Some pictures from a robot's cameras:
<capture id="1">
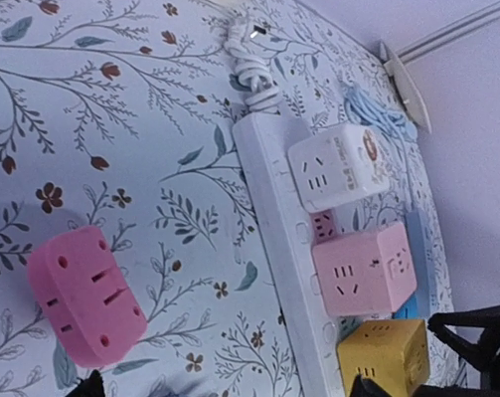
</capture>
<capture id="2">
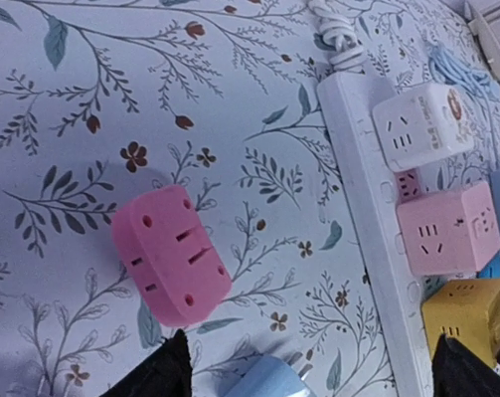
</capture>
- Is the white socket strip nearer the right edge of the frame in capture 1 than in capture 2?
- no
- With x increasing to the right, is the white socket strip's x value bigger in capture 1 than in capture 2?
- no
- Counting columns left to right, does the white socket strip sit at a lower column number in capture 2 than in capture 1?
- no
